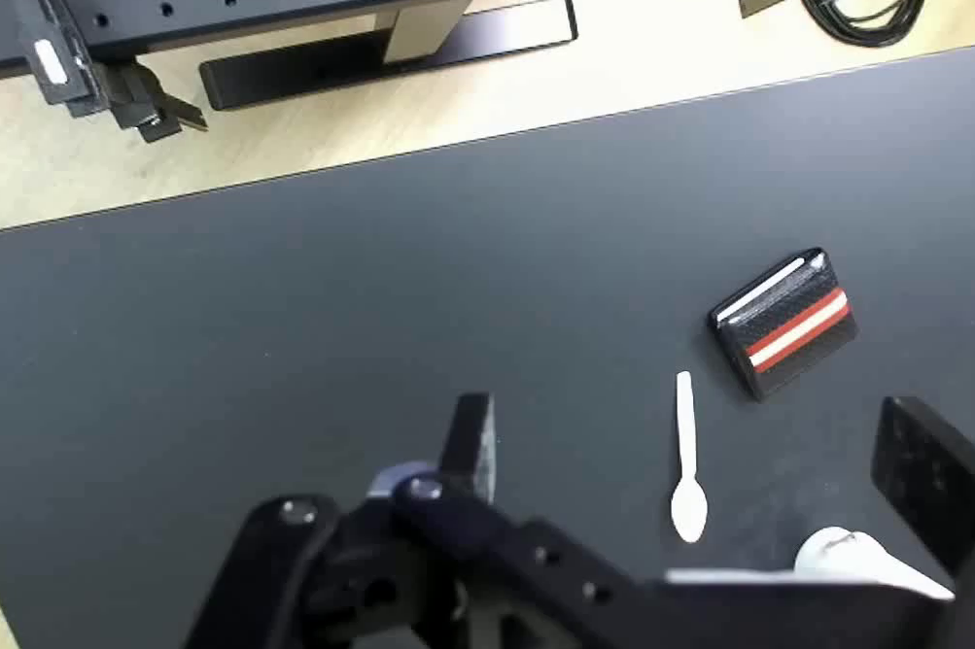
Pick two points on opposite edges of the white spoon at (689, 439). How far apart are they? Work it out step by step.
Actual size ≈ 15.1 cm
Edges: (689, 373), (689, 542)
Apparent size = 542 - 373 = 169 px
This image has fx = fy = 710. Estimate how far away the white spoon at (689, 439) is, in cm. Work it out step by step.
Distance = focal length × actual size / apparent size = 710 × 15.1 / 169 = 63.4 cm
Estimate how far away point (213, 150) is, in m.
1.329
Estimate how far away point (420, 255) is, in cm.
51.8
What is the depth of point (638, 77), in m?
1.509
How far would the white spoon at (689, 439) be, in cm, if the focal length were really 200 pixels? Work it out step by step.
Distance = focal length × actual size / apparent size = 200 × 15.1 / 169 = 17.9 cm
